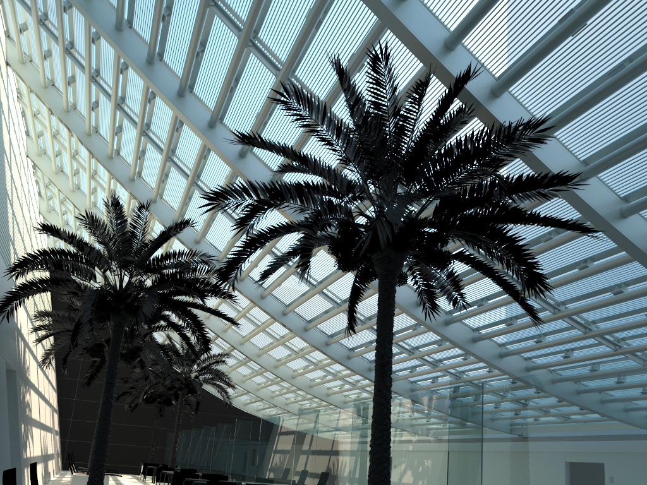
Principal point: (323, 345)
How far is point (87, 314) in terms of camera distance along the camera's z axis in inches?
393

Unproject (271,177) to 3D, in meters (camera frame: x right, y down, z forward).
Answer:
(-1.26, -4.06, 13.33)

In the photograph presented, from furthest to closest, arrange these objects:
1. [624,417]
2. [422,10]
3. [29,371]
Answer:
[29,371]
[422,10]
[624,417]

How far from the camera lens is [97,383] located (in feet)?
112

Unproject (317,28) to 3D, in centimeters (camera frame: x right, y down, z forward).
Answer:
(-10, -530, 921)

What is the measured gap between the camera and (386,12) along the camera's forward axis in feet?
25.4

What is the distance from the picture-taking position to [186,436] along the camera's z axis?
27662mm

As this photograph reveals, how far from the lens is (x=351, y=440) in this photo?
944cm

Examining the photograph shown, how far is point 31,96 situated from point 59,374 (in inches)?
729

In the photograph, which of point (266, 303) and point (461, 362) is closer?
point (461, 362)

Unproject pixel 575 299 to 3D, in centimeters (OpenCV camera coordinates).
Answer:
(547, -100, 1193)

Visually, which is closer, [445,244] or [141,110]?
[445,244]

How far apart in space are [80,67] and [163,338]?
1917 cm

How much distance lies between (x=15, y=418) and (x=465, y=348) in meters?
11.7

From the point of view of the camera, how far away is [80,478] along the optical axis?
51.6 feet

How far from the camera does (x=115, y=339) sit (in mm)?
11507

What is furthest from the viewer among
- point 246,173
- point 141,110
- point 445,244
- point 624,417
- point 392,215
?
point 141,110

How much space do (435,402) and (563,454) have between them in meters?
2.53

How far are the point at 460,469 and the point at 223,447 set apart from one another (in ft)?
46.6

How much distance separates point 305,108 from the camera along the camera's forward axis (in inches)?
260

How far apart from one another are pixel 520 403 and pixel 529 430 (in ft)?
1.12

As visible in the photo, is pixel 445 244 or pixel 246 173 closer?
pixel 445 244

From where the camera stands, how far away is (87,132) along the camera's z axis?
17737 millimetres
